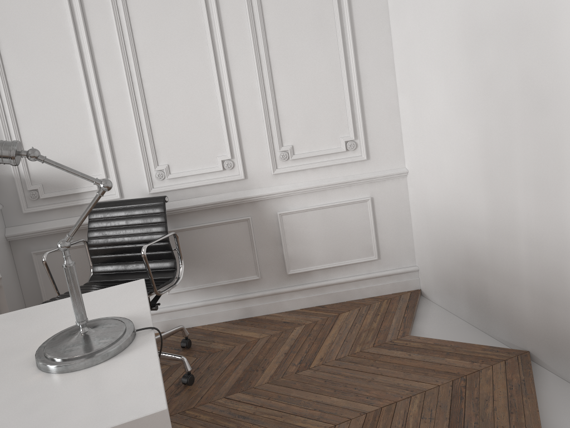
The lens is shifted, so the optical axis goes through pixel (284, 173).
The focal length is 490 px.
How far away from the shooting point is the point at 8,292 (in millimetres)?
2743

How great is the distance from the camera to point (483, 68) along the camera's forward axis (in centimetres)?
226

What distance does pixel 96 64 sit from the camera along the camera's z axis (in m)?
2.85

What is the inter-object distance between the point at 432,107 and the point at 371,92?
425mm

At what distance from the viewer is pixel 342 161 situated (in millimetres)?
3016

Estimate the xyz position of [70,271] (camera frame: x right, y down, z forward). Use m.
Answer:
(-0.59, 0.27, 1.37)

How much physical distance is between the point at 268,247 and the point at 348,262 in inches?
20.5

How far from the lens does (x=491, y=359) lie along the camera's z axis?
2.32 m

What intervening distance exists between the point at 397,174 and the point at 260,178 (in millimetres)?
850

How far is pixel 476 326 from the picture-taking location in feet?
8.83

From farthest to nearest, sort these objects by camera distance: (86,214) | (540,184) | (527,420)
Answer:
(540,184)
(527,420)
(86,214)

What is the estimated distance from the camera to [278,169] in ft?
9.86

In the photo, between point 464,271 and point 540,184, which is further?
point 464,271

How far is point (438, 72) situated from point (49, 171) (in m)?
2.30

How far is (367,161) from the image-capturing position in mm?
3038

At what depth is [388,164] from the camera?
3.05 meters

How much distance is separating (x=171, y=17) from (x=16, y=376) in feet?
6.88

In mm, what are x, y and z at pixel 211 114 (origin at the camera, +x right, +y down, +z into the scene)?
(-437, -354, 2935)

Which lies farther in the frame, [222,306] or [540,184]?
[222,306]

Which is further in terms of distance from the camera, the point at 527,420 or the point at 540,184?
the point at 540,184

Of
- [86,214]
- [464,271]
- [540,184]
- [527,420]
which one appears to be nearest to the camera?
[86,214]

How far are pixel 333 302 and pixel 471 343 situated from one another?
3.03 feet

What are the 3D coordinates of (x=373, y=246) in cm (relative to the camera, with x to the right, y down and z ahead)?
(56, 46, 312)
